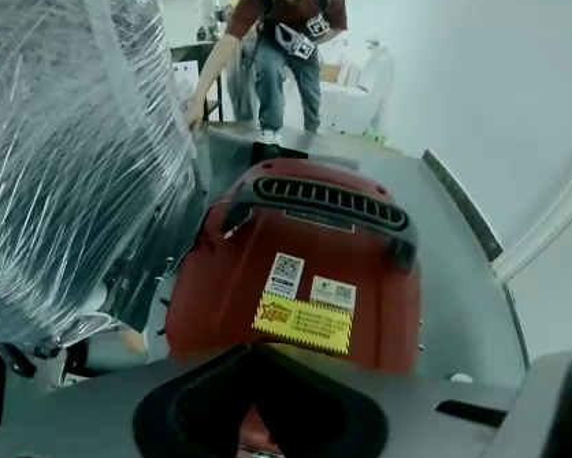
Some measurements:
Of the point at (370,270) and the point at (92,261), the camera is closer to the point at (370,270).
The camera depth at the point at (299,256) is 6.0 inches.
Of the point at (386,152) and the point at (312,224), the camera is closer to the point at (312,224).
Out of the point at (401,88) and the point at (234,223), closest to the camera is the point at (234,223).
The straight-line distance between the point at (312,224) and the point at (386,152) is 64.3 inches.
